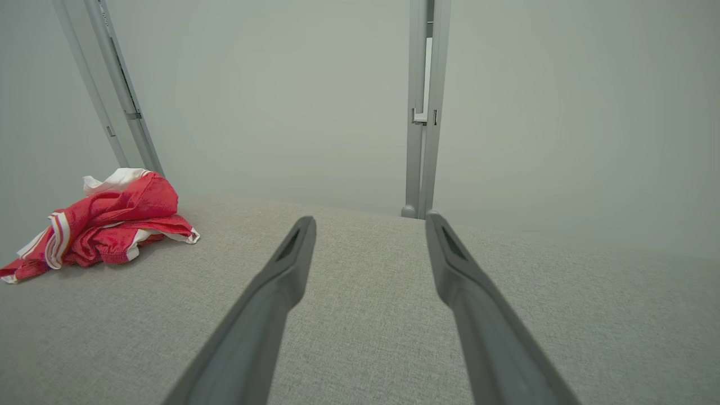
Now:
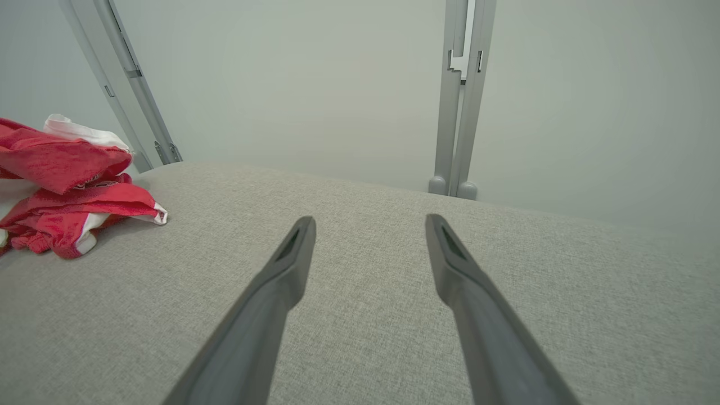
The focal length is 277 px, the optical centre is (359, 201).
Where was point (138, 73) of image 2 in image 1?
[138, 115]
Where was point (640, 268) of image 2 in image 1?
[539, 259]
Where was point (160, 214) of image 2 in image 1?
[192, 233]
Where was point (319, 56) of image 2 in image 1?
[309, 109]
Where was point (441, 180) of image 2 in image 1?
[411, 208]
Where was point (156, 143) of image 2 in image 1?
hidden
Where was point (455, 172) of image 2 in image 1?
[422, 202]
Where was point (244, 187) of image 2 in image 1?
[254, 213]
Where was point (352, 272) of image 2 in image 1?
[348, 268]
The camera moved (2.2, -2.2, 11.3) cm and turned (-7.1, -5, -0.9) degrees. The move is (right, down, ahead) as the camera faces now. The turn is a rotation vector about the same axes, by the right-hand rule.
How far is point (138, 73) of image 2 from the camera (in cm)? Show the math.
Match in image 1: (138, 115)
Lens distortion: small
Corrected for the turn = (138, 115) rotated by (7.1, 5, 0.9) degrees = (168, 79)
Disparity in x = 168 - 138 = 30 px
Pixels from centre = 168 - 359 = -191 px
Depth = (focal length · move right - pixels from centre · move ahead) / disparity = (277 · 2.2 - (-191) · 11.3) / 30 = (609.4 - (-2158.3)) / 30 = 2767.7 / 30 = 92.3 cm
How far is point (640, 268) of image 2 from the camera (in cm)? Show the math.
Match in image 1: (539, 259)
Lens distortion: too large to triangulate
Depth by eye ≈ 23.2 cm
